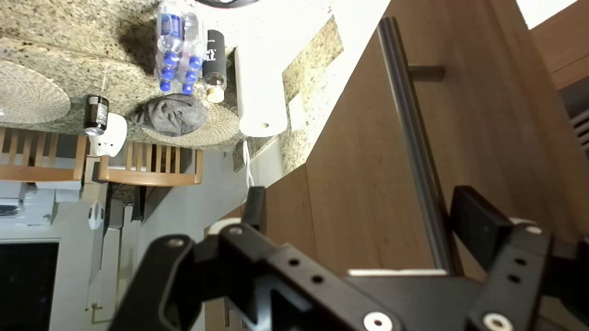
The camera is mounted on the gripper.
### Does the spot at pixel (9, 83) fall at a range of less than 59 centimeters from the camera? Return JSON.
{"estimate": false}

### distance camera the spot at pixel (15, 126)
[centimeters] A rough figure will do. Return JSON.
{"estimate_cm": 122}

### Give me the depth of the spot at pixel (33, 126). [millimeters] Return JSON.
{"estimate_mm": 1234}

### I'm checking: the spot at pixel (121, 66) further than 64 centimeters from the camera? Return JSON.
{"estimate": true}

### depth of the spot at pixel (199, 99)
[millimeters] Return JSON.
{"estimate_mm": 1171}

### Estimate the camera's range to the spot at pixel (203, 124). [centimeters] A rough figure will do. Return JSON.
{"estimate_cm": 126}

